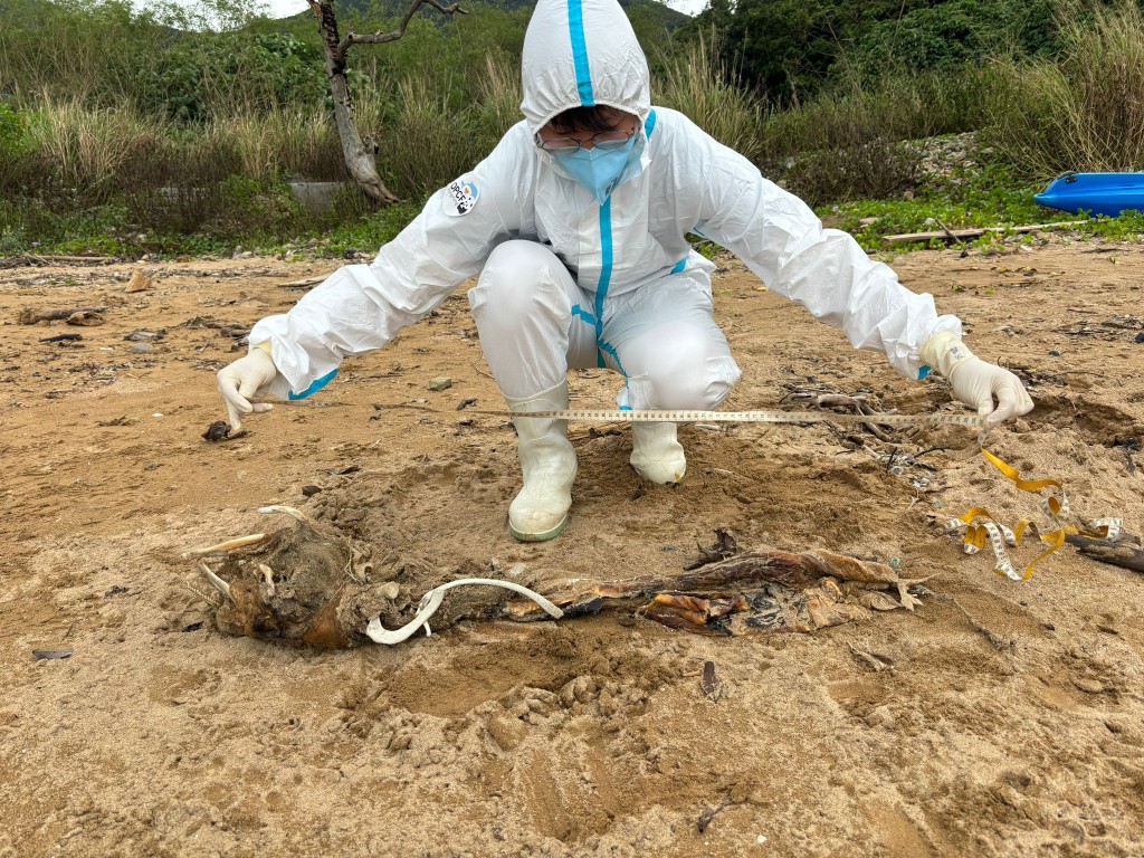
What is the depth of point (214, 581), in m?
1.89
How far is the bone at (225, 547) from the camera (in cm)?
202.4
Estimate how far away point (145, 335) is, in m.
5.01
